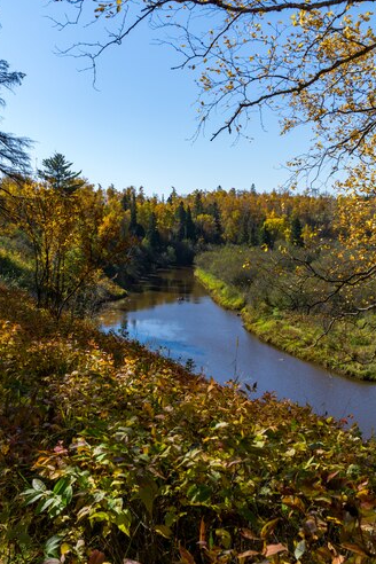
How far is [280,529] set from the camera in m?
2.02

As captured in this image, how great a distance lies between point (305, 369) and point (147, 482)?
59.7ft

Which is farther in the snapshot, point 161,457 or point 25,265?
point 25,265

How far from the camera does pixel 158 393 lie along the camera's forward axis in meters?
3.11

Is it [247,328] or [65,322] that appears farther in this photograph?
[247,328]

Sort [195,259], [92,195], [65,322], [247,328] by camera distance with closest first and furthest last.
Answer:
[65,322] < [92,195] < [247,328] < [195,259]

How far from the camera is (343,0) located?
2914 mm

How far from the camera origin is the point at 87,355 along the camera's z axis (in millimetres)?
5319

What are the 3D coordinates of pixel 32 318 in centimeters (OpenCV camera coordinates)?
(-355, 83, 946)

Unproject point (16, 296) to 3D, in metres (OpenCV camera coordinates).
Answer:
(-5.90, 0.49, 14.24)

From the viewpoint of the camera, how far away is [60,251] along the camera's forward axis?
11235 mm

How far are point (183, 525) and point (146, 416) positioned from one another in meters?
0.67

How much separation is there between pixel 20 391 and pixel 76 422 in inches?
64.6

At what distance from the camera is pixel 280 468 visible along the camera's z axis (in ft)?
6.68

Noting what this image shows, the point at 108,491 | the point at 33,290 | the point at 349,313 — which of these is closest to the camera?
the point at 108,491

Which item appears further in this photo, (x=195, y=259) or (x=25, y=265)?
(x=195, y=259)

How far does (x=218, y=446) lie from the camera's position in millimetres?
2166

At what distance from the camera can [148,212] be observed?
240 feet

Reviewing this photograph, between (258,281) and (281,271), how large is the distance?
24.6m

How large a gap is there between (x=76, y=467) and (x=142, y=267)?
54.5m

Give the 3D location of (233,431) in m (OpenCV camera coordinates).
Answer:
(0.25, 0.84, 2.31)

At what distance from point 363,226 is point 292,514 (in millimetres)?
6251

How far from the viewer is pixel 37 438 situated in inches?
135
